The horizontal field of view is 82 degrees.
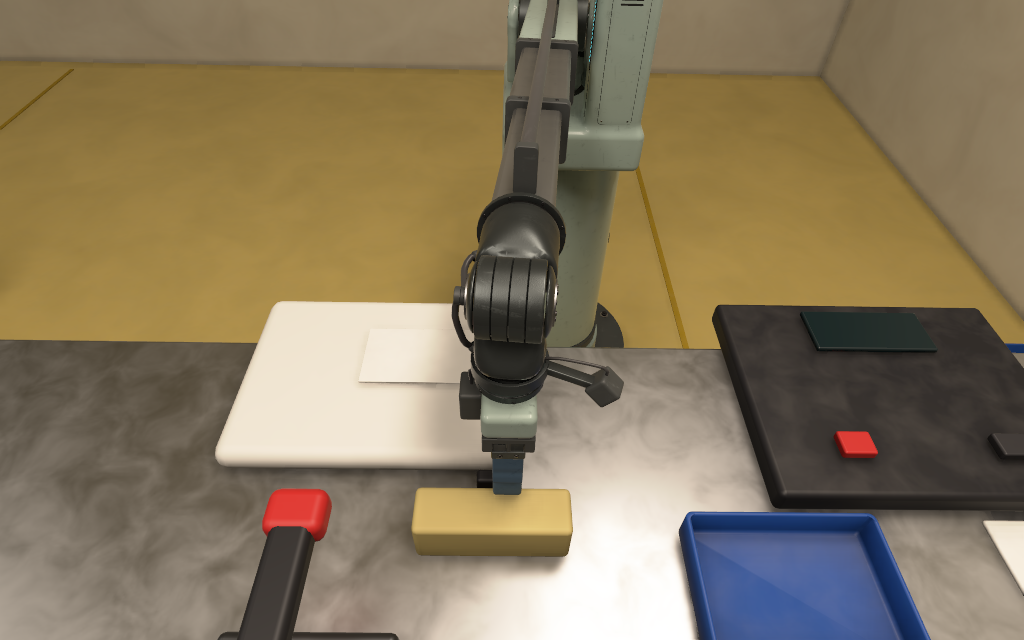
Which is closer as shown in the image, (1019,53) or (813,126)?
(1019,53)

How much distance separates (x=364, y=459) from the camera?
0.668 meters

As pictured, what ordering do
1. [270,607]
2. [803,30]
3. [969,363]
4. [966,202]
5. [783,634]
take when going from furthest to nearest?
[803,30], [966,202], [969,363], [783,634], [270,607]

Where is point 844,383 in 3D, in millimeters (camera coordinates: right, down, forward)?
(419, 80, 748)

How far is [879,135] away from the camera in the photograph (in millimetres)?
2854

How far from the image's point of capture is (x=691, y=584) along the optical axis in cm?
59.4

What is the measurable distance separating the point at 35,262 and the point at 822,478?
2598 mm

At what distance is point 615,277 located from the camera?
216.6 cm

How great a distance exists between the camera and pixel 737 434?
2.406ft

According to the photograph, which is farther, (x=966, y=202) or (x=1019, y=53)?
(x=966, y=202)

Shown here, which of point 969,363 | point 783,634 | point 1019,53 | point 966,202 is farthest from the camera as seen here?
point 966,202

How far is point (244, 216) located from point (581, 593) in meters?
2.227

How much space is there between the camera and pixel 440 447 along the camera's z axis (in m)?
0.673

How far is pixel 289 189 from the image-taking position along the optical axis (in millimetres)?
2518

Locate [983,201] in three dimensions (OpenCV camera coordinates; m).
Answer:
(1.769, -0.445, 2.227)

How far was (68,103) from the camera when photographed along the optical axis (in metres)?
3.013

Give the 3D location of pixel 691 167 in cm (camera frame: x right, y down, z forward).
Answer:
(81.6, -69.4, 270.0)

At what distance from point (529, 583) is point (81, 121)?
10.978 ft

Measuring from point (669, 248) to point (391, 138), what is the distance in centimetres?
142.7

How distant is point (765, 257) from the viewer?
89.06 inches

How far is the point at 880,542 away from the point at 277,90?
3353 mm

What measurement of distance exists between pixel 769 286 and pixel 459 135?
1.582m
